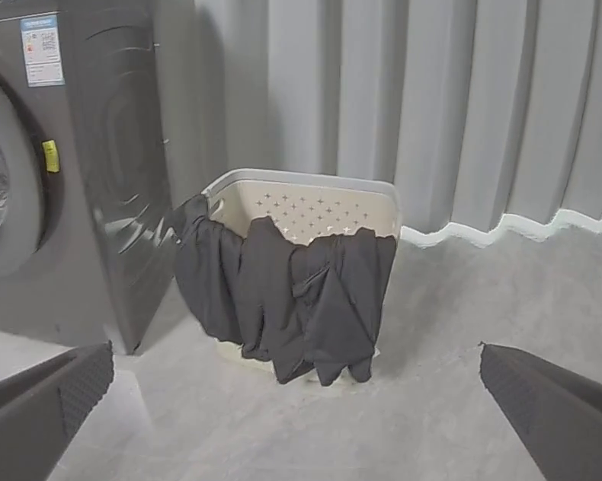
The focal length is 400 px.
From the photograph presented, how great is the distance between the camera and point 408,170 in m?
1.20

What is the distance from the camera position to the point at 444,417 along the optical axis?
73.9 centimetres

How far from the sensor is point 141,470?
2.104 feet

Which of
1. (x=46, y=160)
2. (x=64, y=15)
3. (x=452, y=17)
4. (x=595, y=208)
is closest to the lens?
(x=64, y=15)

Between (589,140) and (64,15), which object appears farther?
(589,140)

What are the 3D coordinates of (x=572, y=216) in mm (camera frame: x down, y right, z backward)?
(-48, 1003, -1310)

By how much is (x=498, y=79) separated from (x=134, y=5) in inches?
39.43

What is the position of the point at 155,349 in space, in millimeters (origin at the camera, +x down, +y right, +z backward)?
(261, -330, -890)

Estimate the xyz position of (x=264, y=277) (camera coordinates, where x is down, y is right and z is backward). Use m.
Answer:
(0.060, -0.058, -0.646)

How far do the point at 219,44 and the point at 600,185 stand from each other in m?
1.36

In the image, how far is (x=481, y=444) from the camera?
0.68 metres

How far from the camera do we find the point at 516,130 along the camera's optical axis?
1.10 metres

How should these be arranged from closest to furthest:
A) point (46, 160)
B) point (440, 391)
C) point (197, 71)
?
1. point (46, 160)
2. point (440, 391)
3. point (197, 71)

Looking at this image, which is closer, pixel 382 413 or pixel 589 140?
pixel 382 413

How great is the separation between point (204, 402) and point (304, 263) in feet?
1.24

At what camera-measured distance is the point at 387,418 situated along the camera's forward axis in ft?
2.45

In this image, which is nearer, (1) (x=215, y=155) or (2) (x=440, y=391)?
(2) (x=440, y=391)

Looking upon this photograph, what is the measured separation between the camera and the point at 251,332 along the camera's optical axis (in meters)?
0.71

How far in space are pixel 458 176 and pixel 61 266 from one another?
44.85 inches

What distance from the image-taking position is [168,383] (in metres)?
0.81

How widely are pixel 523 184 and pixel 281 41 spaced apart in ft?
3.08

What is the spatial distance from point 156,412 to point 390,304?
1.990 ft

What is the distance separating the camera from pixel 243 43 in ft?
3.21
